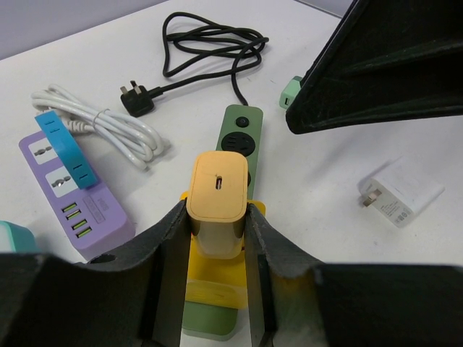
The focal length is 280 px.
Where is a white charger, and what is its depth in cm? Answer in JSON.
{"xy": [401, 191], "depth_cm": 27.4}
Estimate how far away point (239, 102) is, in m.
0.394
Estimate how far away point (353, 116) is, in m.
0.128
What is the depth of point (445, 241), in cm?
27.9
